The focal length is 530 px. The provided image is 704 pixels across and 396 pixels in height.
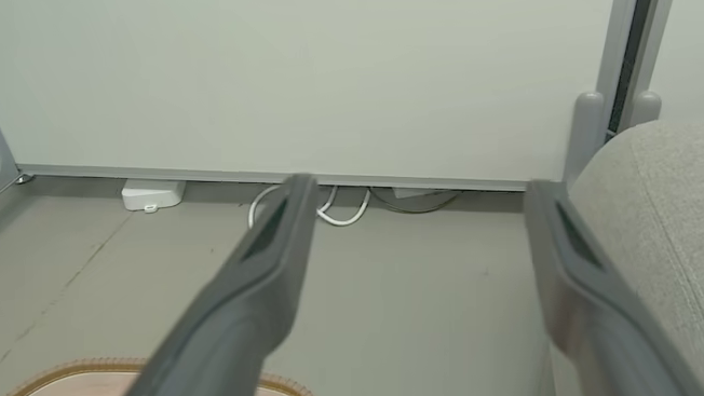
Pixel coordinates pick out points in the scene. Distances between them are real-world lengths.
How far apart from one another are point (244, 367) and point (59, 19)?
848mm

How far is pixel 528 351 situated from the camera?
651mm

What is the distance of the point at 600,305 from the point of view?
2.77 inches

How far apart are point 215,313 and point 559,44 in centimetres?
70.1

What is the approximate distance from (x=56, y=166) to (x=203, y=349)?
3.257ft

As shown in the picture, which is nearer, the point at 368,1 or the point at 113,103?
the point at 368,1

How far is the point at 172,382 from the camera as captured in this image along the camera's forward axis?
2.73 inches

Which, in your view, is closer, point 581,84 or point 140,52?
point 581,84

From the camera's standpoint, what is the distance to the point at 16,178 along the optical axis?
0.954 m

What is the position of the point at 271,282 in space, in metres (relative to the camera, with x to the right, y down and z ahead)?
(-0.012, 0.013, 0.084)

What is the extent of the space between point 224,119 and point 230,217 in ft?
0.576

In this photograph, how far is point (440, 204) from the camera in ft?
2.944

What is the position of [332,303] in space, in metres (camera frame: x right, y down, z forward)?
(-0.027, 0.145, 0.744)

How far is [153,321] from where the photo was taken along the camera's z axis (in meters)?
0.746

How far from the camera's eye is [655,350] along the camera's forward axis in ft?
0.210

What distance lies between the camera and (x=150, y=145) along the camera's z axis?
2.906ft

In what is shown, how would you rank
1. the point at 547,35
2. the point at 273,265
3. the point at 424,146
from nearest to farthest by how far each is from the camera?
the point at 273,265, the point at 547,35, the point at 424,146

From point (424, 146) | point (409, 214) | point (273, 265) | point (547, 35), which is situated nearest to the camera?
point (273, 265)

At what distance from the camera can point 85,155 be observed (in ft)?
3.014

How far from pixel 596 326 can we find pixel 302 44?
71.4cm

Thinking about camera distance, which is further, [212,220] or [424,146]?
[212,220]

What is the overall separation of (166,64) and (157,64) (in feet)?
0.048

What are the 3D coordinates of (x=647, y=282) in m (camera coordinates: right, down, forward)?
(0.185, 0.054, 0.313)
